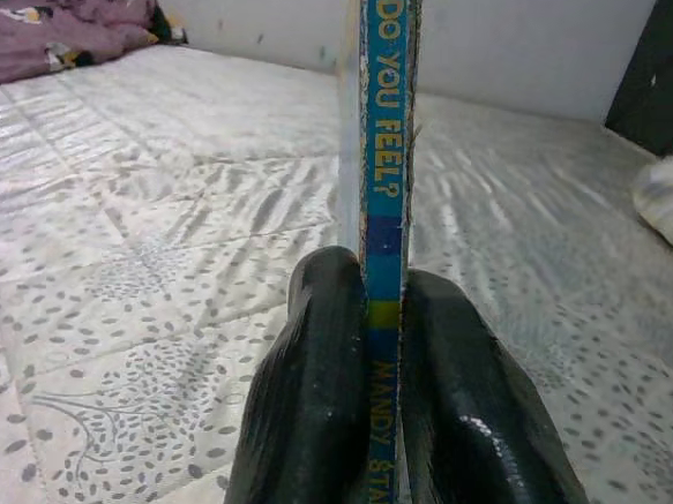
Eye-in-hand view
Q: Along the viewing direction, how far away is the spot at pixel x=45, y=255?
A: 36.2 centimeters.
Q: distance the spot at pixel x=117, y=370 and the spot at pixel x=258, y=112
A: 65.6 centimeters.
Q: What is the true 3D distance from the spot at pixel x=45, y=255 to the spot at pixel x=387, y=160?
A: 36.8 centimeters.
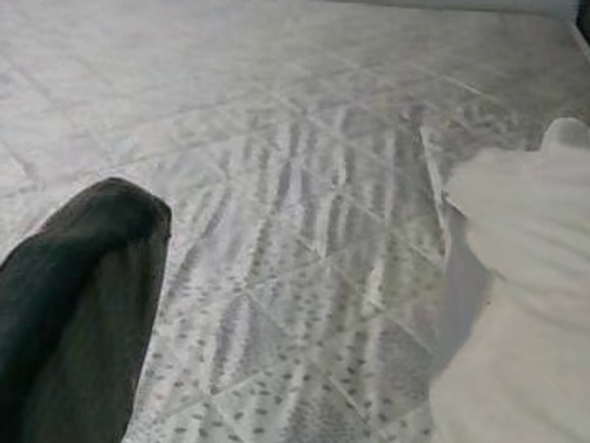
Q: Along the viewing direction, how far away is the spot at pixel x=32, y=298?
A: 6.8 centimeters.
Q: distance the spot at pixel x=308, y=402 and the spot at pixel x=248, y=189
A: 32.9 centimeters.
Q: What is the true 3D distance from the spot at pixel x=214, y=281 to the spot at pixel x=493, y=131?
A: 49.3 centimeters.
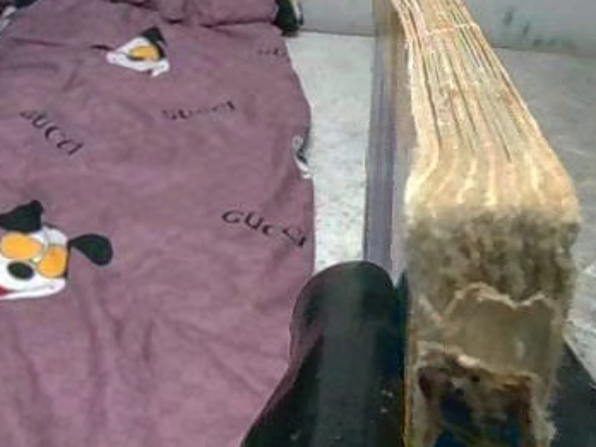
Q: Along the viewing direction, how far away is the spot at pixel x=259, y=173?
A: 81.5 centimeters.
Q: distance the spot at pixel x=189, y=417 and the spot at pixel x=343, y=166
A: 46.0 centimeters.
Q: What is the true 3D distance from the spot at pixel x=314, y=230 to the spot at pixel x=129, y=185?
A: 20.5 centimeters.
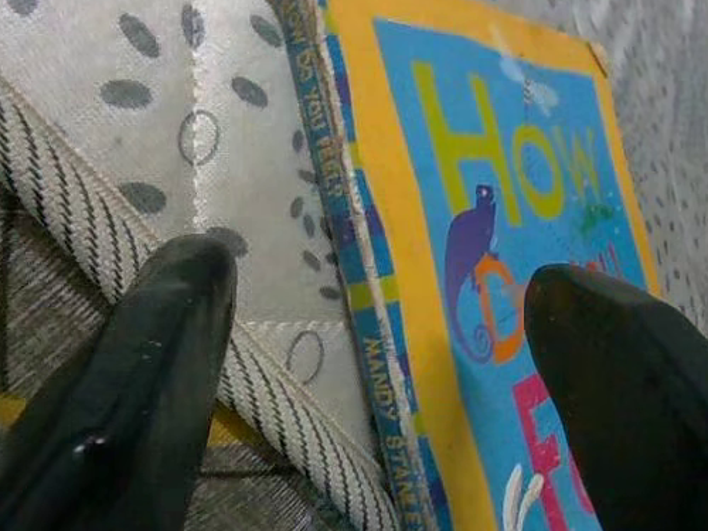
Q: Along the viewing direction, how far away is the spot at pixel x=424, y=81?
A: 15.3 centimeters.
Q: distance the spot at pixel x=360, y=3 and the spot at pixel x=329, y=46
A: 2.0 centimeters.
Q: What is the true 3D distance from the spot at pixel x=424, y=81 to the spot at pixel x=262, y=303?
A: 7.8 centimeters.
